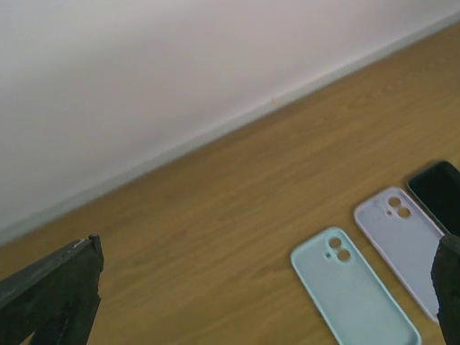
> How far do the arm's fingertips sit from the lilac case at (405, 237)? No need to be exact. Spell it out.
Thirty-eight centimetres.
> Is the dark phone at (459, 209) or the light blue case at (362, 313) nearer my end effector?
The light blue case.
